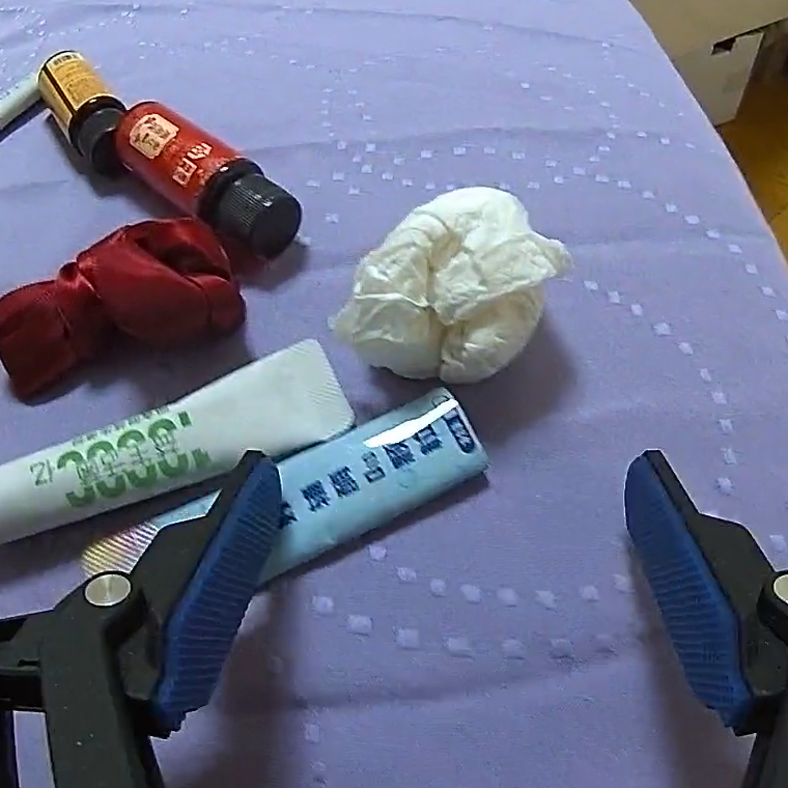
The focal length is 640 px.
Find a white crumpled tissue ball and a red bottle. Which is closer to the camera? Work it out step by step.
White crumpled tissue ball: pixel (453, 299), depth: about 12.4 cm
Red bottle: pixel (199, 173), depth: about 16.1 cm
Compare the depths: 12.4 < 16.1
Answer: white crumpled tissue ball
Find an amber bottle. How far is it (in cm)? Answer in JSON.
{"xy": [74, 96], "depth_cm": 18.5}
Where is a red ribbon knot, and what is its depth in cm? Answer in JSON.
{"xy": [110, 304], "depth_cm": 12.5}
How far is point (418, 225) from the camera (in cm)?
12.9
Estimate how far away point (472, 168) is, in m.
0.195
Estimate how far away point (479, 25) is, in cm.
25.9
